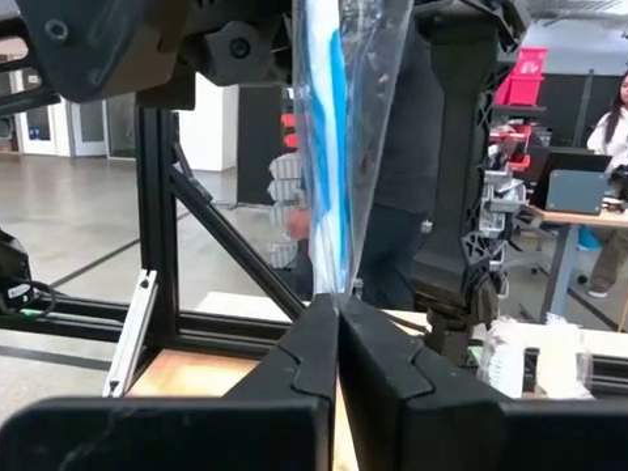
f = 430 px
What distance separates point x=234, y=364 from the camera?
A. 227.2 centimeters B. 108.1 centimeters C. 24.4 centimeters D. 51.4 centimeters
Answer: D
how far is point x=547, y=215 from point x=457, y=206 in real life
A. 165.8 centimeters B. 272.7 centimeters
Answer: A
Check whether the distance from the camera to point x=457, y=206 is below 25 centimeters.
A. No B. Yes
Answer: A
